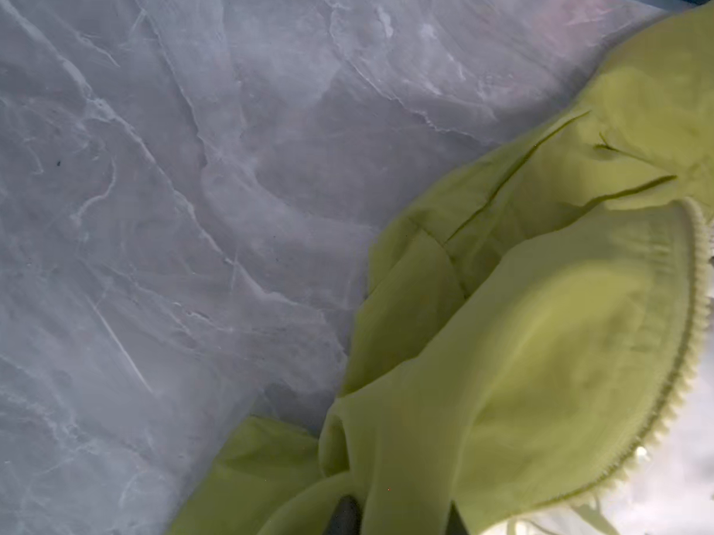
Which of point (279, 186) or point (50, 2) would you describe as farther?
point (50, 2)

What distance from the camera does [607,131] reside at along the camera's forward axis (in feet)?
0.806

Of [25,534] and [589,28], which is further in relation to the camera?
[589,28]

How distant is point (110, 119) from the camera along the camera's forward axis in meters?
0.265

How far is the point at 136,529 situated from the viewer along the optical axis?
8.28 inches

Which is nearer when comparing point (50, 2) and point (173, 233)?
point (173, 233)

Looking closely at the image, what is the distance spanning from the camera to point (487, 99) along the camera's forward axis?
0.287m

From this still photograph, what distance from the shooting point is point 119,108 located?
0.267m

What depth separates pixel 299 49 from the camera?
0.285m

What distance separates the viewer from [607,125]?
247mm

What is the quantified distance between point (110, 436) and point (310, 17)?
0.910 feet

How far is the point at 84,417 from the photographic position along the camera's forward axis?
0.223 m

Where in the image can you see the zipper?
(688, 335)

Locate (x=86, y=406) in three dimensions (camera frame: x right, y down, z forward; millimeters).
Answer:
(-144, 71, 224)

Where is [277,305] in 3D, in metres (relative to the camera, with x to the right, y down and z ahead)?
(-0.046, 0.022, 0.242)

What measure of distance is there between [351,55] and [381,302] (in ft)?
0.558

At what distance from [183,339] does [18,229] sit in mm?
109

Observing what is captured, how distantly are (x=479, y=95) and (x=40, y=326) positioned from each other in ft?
1.003
